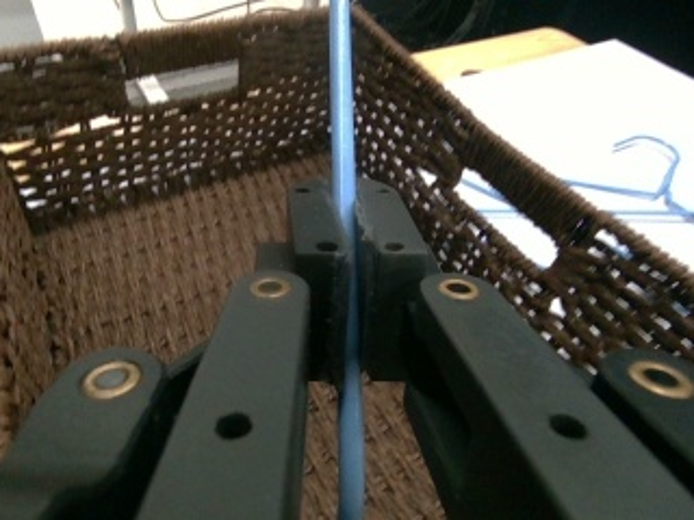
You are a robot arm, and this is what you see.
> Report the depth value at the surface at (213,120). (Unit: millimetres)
345
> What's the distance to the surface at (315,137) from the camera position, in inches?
16
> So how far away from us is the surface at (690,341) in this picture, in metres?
0.22
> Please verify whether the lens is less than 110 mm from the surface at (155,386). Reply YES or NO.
YES.
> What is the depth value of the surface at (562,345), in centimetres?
27
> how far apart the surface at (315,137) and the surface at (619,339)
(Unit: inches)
11
